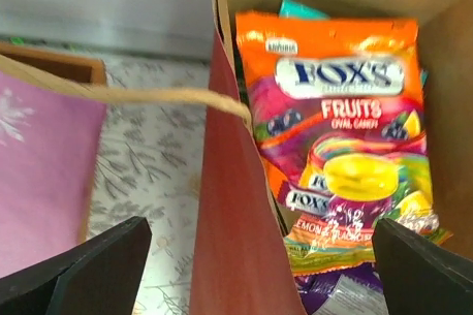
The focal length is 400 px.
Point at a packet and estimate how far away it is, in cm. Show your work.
Pixel: (335, 128)
Edge pixels: (325, 20), (352, 267)
Span in the image = sqrt((352 - 325)^2 + (267 - 20)^2) = 248 px
Actual span ≈ 17.0 cm
Distance = focal length * actual span / span in the image = 400 * 17.0 / 248 = 27.4 cm
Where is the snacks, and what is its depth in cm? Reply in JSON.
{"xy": [345, 159], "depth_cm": 25.6}
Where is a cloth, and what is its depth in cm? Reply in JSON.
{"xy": [9, 180], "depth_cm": 25.1}
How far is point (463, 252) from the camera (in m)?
0.30
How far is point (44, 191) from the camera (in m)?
0.26
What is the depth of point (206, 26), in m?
0.37
